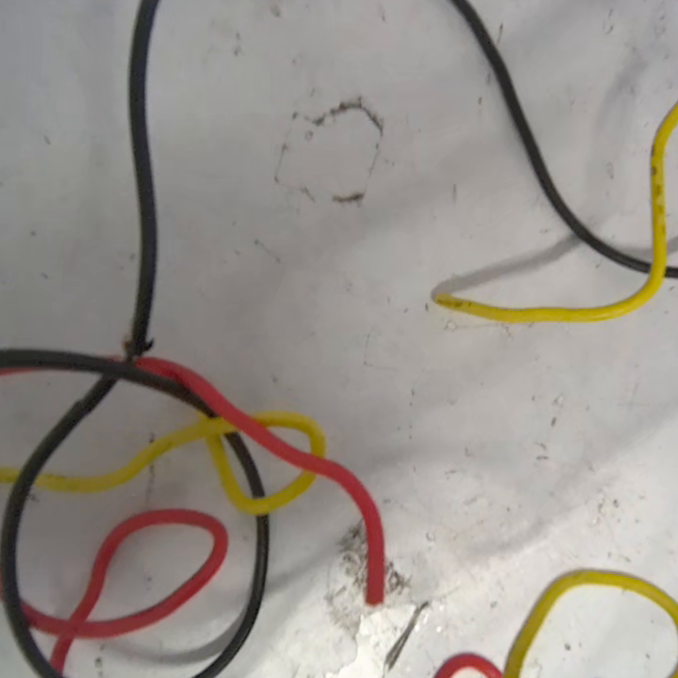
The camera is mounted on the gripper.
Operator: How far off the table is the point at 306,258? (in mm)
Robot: Approximately 0 millimetres.
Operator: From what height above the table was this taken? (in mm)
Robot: Approximately 144 millimetres.
